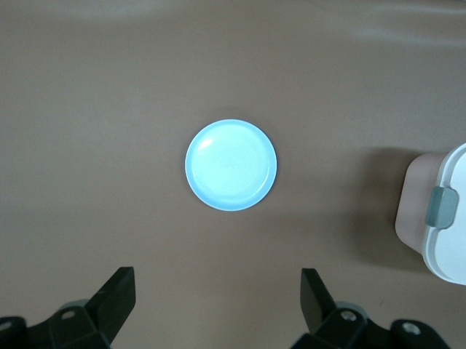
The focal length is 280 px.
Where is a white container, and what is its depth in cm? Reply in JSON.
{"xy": [431, 217], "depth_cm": 45.0}
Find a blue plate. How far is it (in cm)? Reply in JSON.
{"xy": [230, 165], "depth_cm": 58.7}
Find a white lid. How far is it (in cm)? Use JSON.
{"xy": [444, 251], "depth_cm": 45.2}
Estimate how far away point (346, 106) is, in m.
0.582
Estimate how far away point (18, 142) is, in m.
0.587
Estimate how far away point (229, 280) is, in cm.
61.3
